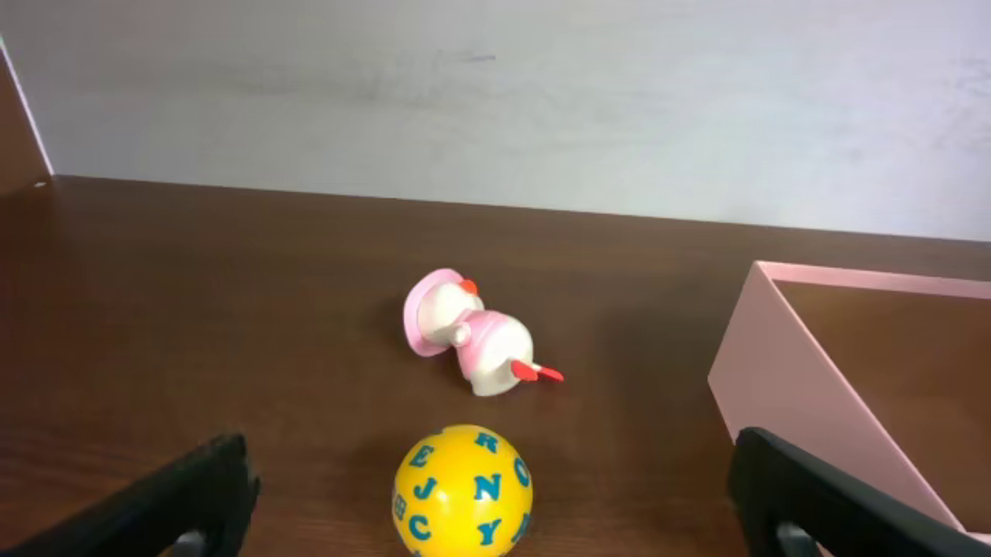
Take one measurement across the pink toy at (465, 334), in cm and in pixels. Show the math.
Actual span ≈ 10.1 cm
Opposite edges: (412, 289), (519, 381)
Apparent span = sqrt((519 - 412)^2 + (381 - 289)^2) = 141 px
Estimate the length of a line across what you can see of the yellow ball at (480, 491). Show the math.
Actual span ≈ 6.5 cm
Opposite edges: (394, 491), (531, 491)
Apparent span = 531 - 394 = 137 px
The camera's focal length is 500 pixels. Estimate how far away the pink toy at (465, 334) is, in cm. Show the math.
Depth = focal length * actual span / apparent span = 500 * 10.1 / 141 = 35.8 cm
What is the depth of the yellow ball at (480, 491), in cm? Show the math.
Depth = focal length * actual span / apparent span = 500 * 6.5 / 137 = 23.7 cm
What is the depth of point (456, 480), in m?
0.224
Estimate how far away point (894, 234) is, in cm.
63.9
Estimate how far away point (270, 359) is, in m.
0.359
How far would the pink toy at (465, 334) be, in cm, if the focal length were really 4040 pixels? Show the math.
Depth = focal length * actual span / apparent span = 4040 * 10.1 / 141 = 289.4 cm
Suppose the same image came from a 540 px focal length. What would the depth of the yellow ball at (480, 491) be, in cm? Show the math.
Depth = focal length * actual span / apparent span = 540 * 6.5 / 137 = 25.6 cm
